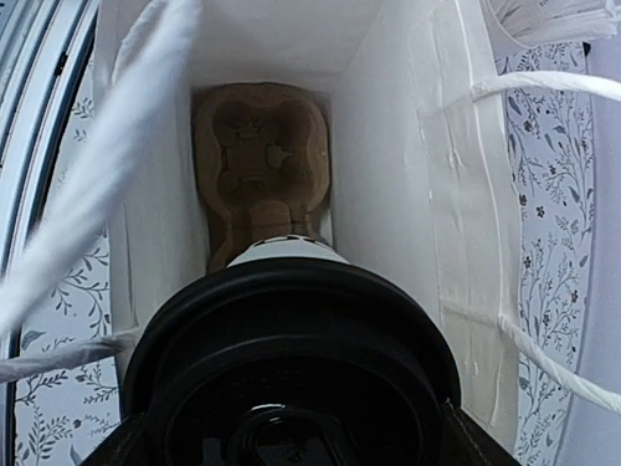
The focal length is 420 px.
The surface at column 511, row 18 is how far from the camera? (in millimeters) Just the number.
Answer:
392
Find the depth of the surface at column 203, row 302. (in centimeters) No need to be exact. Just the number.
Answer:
9
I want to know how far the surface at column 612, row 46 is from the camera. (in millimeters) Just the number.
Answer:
568
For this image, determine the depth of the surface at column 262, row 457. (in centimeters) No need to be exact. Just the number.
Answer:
8
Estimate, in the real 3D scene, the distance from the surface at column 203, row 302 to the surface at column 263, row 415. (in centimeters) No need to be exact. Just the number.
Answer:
3
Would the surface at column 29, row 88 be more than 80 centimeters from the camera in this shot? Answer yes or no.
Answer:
no
